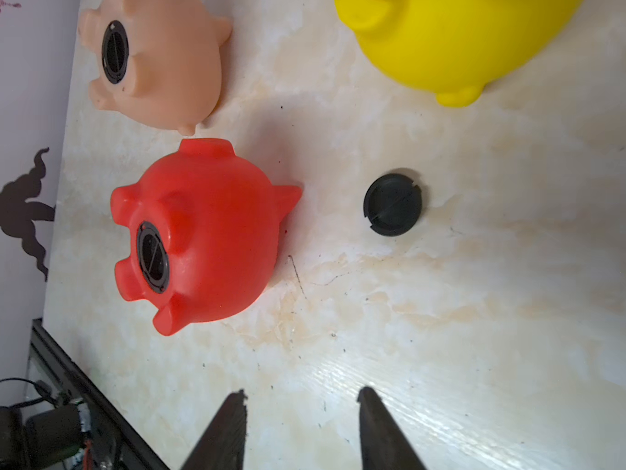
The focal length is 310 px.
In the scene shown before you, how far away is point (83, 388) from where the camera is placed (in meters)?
0.45

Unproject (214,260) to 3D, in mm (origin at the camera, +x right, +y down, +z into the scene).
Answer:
(-59, 14, 181)

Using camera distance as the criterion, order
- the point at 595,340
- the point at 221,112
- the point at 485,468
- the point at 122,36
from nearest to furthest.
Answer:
1. the point at 595,340
2. the point at 485,468
3. the point at 122,36
4. the point at 221,112

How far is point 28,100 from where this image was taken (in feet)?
1.84

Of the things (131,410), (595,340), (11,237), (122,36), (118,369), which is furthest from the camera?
(11,237)

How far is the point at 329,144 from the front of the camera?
9.29 inches

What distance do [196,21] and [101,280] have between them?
369 millimetres

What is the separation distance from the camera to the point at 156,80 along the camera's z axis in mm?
235

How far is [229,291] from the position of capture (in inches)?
7.67

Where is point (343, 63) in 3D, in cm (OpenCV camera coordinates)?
(2.2, -12.1, 23.4)

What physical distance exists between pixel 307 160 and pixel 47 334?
0.64 metres

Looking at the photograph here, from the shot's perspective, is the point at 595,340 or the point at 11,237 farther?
the point at 11,237

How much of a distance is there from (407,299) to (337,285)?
0.164ft

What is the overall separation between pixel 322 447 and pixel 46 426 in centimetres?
38.7

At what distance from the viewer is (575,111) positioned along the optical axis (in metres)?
0.16

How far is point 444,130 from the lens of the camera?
192mm

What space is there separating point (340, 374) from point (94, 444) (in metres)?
0.40

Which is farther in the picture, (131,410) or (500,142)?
(131,410)

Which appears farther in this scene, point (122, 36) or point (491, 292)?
point (122, 36)

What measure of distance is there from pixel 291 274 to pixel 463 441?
0.15 m

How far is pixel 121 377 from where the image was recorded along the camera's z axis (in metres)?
0.40

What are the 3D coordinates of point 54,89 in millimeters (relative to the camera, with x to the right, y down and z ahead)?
(-513, -269, 588)

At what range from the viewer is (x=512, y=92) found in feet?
0.57
